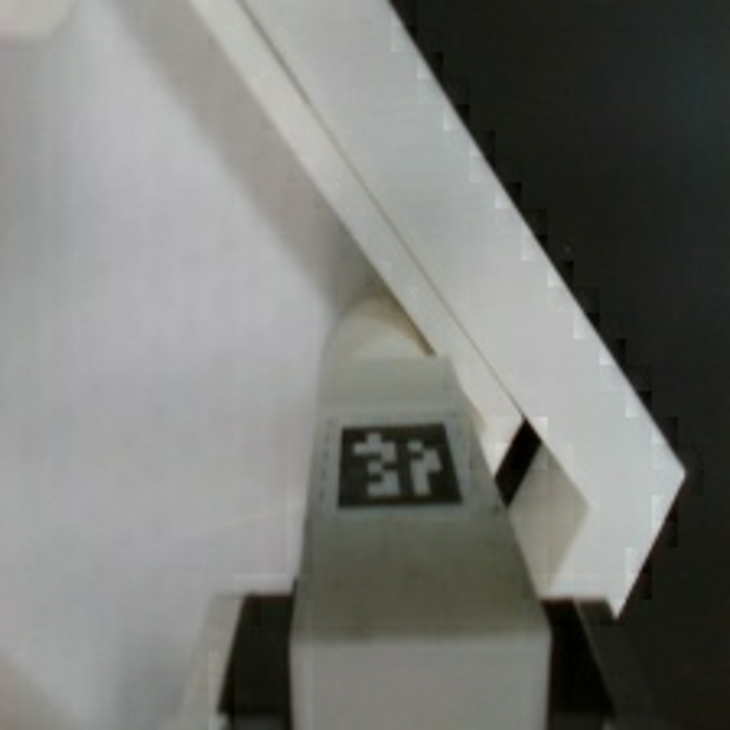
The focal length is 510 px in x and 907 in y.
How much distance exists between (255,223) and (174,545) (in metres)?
0.063

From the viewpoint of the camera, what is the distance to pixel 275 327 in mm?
154

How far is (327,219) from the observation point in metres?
0.151

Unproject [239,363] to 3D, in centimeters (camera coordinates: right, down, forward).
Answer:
(-3.9, 0.1, 15.5)

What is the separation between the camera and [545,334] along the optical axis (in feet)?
0.435

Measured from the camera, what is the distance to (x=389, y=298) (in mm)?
150

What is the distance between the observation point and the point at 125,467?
0.156 metres

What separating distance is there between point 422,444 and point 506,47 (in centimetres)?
9.1

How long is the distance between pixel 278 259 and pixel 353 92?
4.3 centimetres

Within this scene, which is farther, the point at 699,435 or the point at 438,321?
the point at 699,435

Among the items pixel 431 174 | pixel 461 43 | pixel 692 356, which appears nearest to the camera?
pixel 431 174

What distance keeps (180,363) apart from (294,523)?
0.044 metres

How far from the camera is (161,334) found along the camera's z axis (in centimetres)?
15.2

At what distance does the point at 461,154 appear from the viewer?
12.4 cm

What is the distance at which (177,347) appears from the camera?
0.152 metres

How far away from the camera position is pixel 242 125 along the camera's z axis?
14.5 cm

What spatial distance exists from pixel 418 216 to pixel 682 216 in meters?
0.093

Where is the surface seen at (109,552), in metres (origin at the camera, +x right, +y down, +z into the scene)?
(-0.081, 0.034, 0.160)

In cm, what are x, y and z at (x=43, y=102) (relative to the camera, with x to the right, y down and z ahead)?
(-8.8, -3.9, 13.9)

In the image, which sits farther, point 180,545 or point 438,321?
point 180,545

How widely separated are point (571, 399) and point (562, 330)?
0.011 metres

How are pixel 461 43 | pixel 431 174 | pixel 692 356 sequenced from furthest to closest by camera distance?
pixel 692 356, pixel 461 43, pixel 431 174

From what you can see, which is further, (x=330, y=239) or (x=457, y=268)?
(x=330, y=239)
